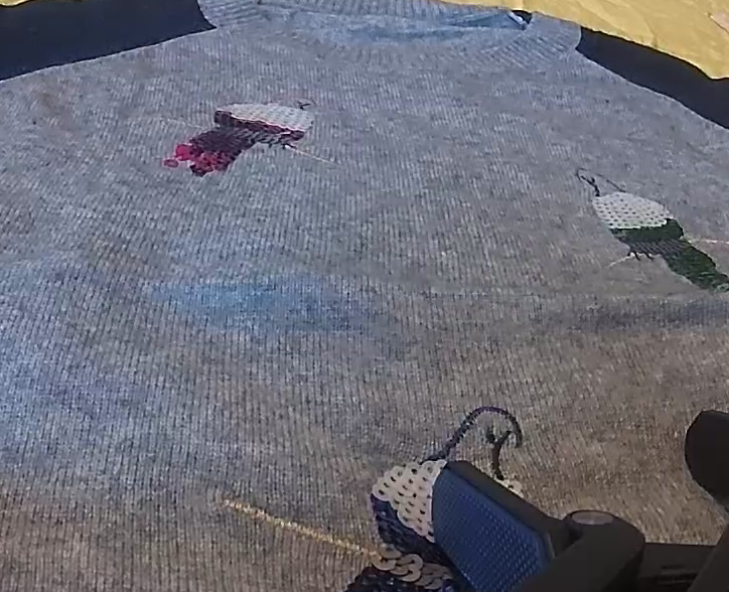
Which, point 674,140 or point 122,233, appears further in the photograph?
point 674,140

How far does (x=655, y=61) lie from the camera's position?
38.3 centimetres

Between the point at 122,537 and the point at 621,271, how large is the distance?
0.559ft

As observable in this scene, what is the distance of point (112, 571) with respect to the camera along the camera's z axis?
0.413 ft

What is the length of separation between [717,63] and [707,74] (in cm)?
3.7

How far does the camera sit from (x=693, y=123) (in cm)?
33.7

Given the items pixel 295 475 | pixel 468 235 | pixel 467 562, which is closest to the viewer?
pixel 467 562

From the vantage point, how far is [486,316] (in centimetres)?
19.9

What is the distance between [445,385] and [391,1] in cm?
28.8

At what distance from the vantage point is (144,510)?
0.137 meters

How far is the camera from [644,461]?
0.554ft

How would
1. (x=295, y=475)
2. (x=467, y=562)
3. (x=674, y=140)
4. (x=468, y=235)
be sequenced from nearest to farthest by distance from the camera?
(x=467, y=562) → (x=295, y=475) → (x=468, y=235) → (x=674, y=140)

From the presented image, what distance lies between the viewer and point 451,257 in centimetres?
21.9

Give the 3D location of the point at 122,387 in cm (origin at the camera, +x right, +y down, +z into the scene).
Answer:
(-5.3, 2.0, 16.0)

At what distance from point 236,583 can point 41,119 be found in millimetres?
190

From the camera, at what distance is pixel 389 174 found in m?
0.252

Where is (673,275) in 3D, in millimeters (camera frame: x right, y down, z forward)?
(103, -7, 235)

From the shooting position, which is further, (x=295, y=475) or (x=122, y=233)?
(x=122, y=233)

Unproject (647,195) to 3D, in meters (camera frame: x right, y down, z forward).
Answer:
(0.109, -0.037, 0.272)

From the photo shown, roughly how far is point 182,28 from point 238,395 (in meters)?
0.238

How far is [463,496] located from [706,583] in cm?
5.9

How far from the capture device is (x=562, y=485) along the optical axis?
16.0cm

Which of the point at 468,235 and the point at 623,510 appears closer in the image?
the point at 623,510
